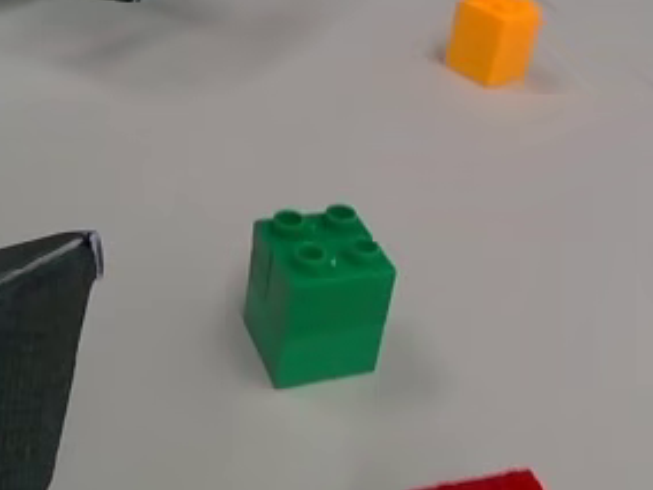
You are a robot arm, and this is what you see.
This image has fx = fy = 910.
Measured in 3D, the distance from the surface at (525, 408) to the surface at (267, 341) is eight centimetres.
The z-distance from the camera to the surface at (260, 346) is twenty-six centimetres.
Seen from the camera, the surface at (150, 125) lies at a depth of thirty-six centimetres.
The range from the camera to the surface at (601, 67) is forty-nine centimetres.
